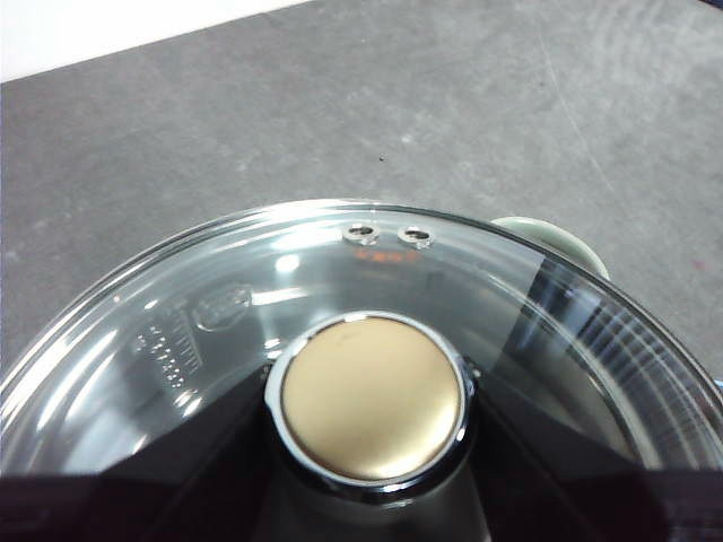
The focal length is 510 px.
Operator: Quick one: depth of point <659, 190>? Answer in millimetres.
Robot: It's about 452 millimetres away.
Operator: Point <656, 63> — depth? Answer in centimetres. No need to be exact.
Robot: It's roughly 59 centimetres from the lens.
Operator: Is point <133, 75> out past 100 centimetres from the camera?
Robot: No
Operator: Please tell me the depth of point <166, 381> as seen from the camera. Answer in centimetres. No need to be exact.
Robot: 16 centimetres or so.
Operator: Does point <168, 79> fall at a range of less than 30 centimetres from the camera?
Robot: No
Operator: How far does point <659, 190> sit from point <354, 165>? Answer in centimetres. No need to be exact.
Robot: They're about 27 centimetres apart.
